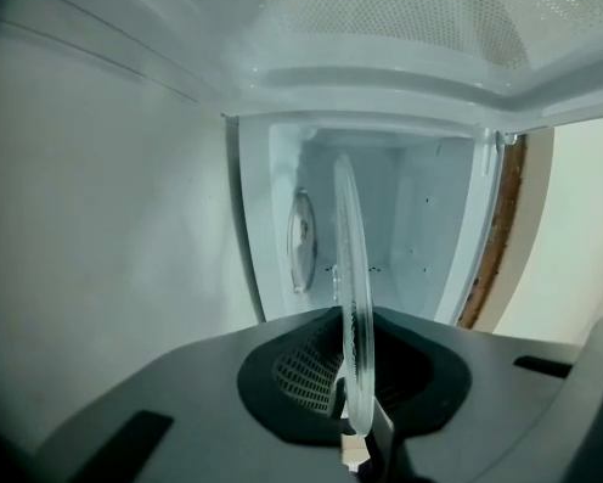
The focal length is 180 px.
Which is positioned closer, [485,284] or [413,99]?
[413,99]

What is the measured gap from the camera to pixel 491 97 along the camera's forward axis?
5.0 cm

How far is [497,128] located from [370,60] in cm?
11.7

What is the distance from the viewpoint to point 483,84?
0.045 m

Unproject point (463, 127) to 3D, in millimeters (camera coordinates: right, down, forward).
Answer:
(127, -89, 92)

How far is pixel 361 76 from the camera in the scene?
7.4cm

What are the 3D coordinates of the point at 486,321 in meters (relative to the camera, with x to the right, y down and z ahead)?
(0.619, 0.317, 0.428)

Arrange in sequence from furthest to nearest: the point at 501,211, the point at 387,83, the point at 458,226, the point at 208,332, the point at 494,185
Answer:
the point at 501,211 > the point at 208,332 > the point at 458,226 > the point at 494,185 > the point at 387,83

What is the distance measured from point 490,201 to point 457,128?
0.241ft

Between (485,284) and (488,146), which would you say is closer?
(488,146)

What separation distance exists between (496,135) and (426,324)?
0.162 m

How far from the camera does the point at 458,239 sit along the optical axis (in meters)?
0.134

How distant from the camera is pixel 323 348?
0.092 metres

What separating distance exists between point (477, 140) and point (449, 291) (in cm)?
15.5

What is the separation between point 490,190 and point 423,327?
0.465 ft

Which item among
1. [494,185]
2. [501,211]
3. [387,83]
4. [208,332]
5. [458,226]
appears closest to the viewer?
[387,83]

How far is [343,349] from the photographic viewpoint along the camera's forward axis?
0.352 feet

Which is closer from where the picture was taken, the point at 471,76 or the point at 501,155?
the point at 471,76

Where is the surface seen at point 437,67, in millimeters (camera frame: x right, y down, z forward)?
(64, -86, 50)

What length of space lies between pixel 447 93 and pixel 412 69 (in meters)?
0.030

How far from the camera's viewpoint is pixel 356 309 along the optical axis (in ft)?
0.329

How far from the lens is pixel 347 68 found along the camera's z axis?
7.1 cm

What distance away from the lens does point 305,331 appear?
85mm
